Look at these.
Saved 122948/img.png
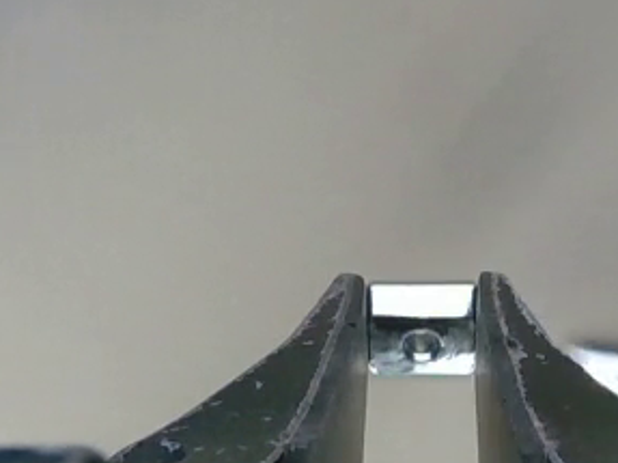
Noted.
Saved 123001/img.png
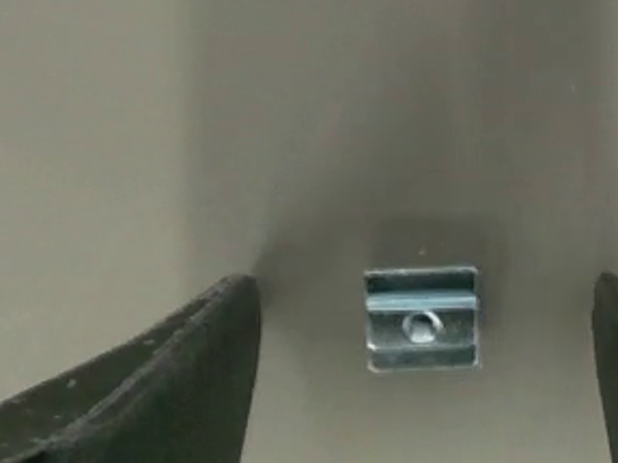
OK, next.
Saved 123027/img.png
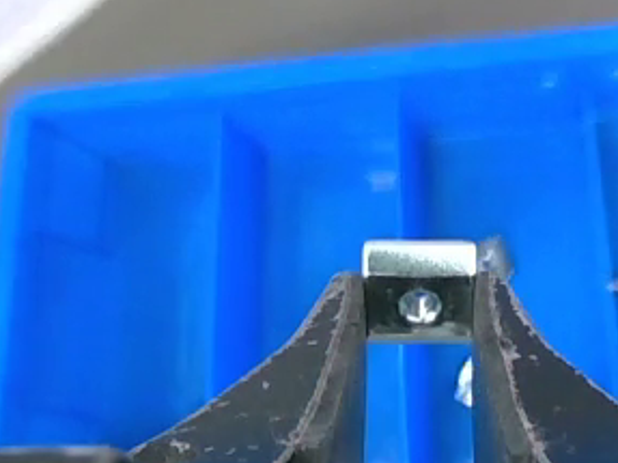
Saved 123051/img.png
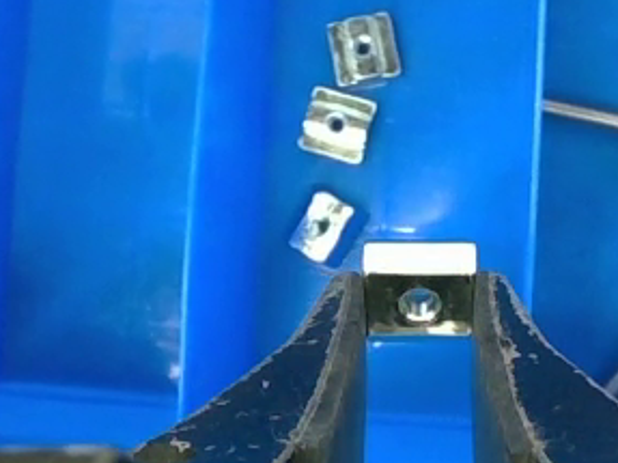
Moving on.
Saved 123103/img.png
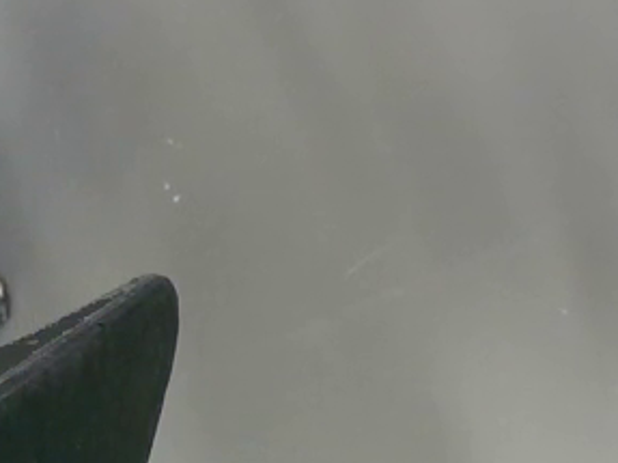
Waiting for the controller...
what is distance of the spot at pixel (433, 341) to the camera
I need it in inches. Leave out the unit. 10.5
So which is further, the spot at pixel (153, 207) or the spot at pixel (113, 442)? spot at pixel (153, 207)
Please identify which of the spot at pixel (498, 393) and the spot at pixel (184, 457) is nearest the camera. spot at pixel (498, 393)
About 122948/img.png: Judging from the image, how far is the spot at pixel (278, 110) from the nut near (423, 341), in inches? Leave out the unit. 3.4
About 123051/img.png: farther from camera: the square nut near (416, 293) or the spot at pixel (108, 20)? spot at pixel (108, 20)
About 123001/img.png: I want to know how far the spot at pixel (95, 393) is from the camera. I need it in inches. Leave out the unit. 3.8
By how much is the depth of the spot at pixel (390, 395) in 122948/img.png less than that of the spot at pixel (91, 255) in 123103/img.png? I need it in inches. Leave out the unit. 2.9
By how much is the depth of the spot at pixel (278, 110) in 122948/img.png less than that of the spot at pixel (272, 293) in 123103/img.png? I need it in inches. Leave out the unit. 2.8
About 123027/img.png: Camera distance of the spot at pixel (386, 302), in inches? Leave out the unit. 5.5
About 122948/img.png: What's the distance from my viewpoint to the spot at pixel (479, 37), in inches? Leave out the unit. 7.9
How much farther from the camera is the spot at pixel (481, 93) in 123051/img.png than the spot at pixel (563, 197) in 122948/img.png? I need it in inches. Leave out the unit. 1.7
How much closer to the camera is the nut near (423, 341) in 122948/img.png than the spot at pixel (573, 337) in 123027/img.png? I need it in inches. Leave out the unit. 8.8
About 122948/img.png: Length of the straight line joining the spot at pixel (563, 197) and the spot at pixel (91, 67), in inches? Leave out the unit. 4.8
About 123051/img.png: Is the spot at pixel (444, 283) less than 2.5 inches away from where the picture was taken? no
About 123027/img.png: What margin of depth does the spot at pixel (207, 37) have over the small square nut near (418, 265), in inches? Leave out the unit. 13.1
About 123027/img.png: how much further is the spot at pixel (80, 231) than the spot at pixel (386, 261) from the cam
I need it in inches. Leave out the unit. 11.2
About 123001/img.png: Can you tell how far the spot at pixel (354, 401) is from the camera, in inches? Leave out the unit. 6.3
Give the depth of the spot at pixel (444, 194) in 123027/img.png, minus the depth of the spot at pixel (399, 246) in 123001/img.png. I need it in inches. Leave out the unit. 10.0
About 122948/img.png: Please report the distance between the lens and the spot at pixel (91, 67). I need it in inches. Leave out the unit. 8.6
